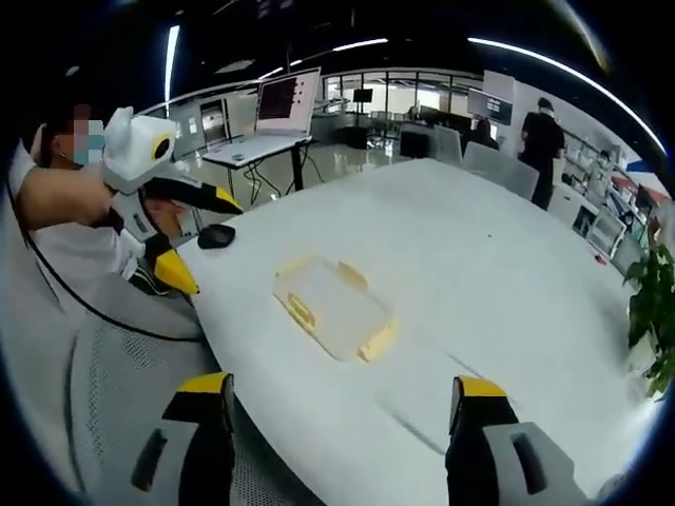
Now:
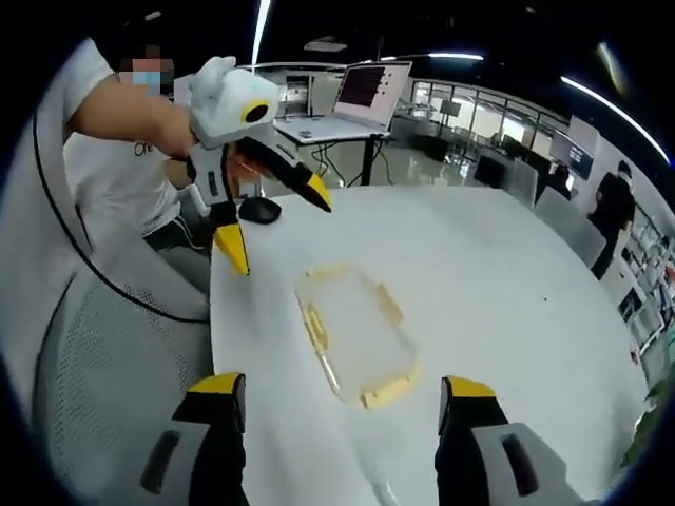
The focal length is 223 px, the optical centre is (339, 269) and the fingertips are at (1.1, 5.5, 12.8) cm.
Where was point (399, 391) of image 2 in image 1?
[387, 338]
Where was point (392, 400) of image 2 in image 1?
[384, 346]
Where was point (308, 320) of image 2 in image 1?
[292, 309]
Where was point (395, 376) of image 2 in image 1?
[379, 329]
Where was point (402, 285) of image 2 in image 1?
[359, 259]
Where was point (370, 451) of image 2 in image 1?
[383, 393]
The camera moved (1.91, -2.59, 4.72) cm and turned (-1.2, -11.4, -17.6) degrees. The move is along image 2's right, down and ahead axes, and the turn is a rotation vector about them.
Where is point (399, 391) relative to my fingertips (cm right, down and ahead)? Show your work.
Match in image 1: (387, 338)
Lens distortion: too large to triangulate
Depth by eye ≈ 20.7 cm
Right of the camera ≈ 6.4 cm
Down from the camera ≈ 13.1 cm
From the fingertips = (right, down, depth) - fingertips = (6.4, 13.1, 20.7) - (1.1, 5.5, 12.8) = (5.3, 7.6, 7.9) cm
If I closed now, would that point be between the fingertips? no
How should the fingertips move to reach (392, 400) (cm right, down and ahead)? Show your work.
Match in image 1: (384, 346)
Lens distortion: too large to triangulate
Depth by eye ≈ 20.3 cm
Right of the camera ≈ 5.7 cm
Down from the camera ≈ 13.9 cm
From the fingertips = (right, down, depth) - fingertips = (5.7, 13.9, 20.3) - (1.1, 5.5, 12.8) = (4.6, 8.4, 7.5) cm
If I closed now, would that point be between the fingertips? no
